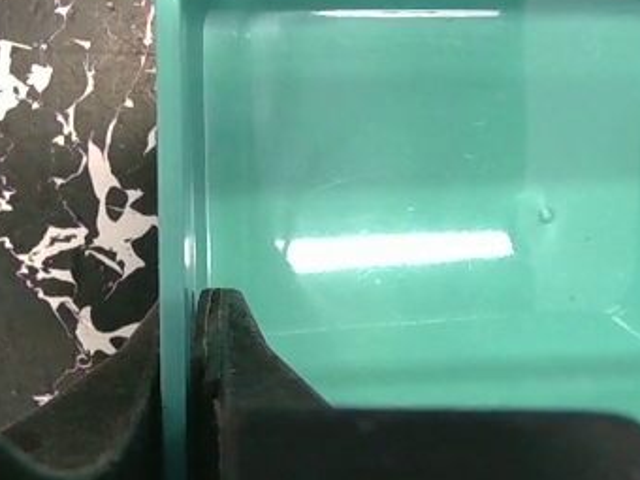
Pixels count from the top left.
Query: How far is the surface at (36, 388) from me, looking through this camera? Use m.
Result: 0.213 meters.
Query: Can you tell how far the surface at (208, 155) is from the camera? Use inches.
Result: 8.1 inches.
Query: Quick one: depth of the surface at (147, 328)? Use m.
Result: 0.116 meters.
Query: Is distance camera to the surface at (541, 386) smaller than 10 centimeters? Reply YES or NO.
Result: NO.
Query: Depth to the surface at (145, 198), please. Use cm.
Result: 21.1 centimeters.
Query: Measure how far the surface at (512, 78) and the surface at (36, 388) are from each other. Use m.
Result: 0.164 meters.
